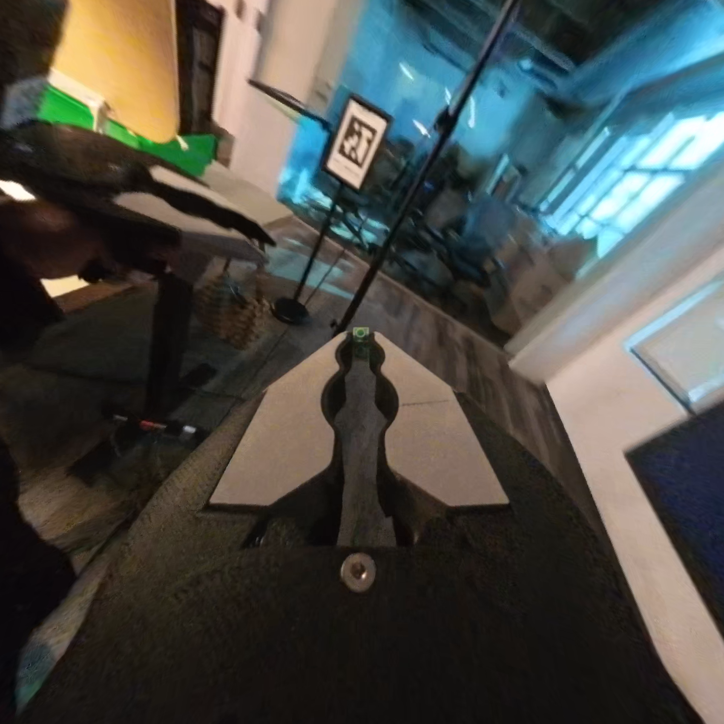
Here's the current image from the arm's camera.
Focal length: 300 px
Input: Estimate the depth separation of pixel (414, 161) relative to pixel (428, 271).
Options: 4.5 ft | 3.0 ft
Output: 4.5 ft
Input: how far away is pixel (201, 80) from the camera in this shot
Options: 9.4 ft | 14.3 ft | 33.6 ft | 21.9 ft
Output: 9.4 ft
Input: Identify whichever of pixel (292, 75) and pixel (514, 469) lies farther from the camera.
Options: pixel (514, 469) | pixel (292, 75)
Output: pixel (292, 75)
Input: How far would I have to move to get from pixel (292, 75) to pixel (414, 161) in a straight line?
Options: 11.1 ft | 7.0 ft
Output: 7.0 ft
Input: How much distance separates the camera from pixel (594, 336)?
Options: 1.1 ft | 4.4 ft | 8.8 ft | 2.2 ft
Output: 8.8 ft
